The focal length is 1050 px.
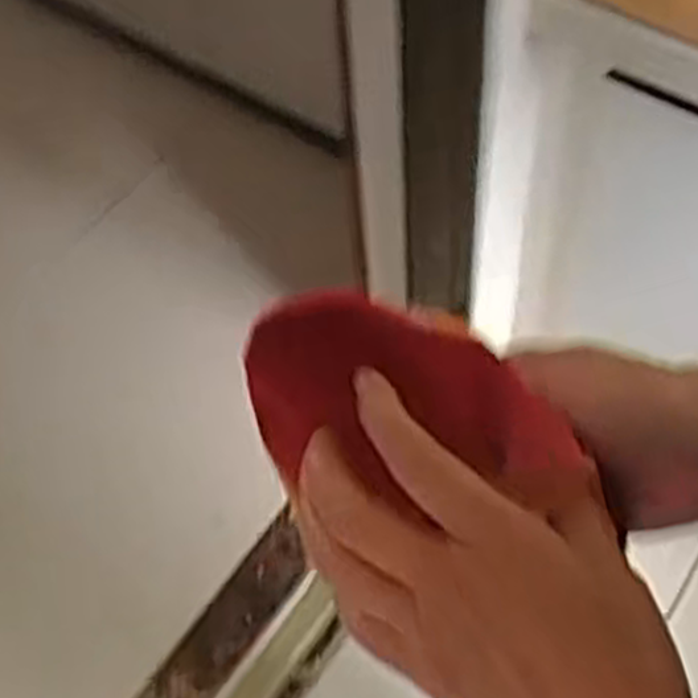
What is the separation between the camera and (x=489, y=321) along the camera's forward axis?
107.3 centimetres

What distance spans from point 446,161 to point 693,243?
0.836 ft

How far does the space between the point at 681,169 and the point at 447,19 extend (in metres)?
0.278

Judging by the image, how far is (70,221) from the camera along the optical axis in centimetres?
192.5

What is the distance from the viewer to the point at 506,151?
36.32 inches

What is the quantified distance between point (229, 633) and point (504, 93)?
804 mm

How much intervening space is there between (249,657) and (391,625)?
979mm

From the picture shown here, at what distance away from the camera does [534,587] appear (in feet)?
1.181

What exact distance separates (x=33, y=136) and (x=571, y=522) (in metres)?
1.605

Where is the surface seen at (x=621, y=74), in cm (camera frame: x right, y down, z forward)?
(22.4, -22.6, 85.3)

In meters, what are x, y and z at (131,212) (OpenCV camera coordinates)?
(-0.394, -0.248, 1.874)

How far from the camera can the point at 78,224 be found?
190.0 cm

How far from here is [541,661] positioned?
0.351 metres

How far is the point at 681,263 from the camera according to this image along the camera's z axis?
42.14 inches

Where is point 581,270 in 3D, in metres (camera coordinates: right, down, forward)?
(0.228, -0.081, 1.056)

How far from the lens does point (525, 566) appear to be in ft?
1.188

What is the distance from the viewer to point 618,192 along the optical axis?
39.25 inches

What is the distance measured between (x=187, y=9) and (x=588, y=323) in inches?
35.66
